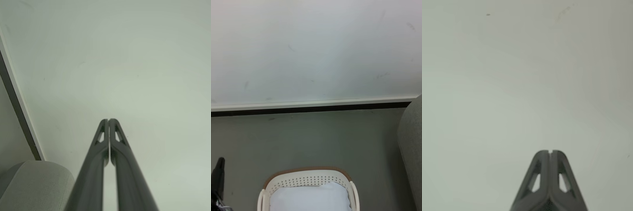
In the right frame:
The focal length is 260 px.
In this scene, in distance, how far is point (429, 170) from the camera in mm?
728

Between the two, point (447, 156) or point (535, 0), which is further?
point (447, 156)

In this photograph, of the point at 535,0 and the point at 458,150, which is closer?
the point at 535,0

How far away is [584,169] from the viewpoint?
709 mm

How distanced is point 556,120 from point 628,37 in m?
0.265

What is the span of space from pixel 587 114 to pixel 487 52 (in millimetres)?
290

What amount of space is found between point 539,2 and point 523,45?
96mm

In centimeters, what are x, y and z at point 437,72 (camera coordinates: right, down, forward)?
(-21.4, -7.5, 64.5)

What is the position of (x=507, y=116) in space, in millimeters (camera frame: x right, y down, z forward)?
(-53, 30, 672)

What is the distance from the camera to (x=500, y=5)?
0.596 m

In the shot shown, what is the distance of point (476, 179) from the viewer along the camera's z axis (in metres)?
0.733

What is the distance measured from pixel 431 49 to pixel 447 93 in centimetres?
10.3

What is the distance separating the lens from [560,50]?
24.34 inches

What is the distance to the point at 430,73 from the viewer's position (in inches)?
25.45

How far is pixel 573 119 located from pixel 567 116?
0.063 feet

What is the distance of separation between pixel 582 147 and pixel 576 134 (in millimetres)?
43

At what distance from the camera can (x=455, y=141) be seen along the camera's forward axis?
699mm

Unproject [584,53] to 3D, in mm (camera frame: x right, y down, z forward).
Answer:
(133, -122, 618)

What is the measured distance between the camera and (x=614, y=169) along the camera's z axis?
707 millimetres

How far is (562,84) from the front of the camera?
2.103ft
